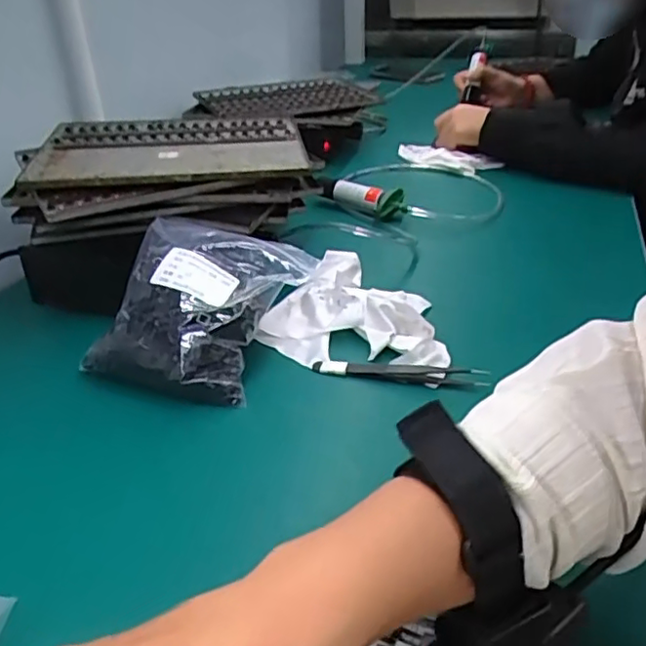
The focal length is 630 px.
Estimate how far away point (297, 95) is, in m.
0.959
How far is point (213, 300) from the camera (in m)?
0.462
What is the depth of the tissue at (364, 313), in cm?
52.6
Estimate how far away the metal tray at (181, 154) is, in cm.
61.4
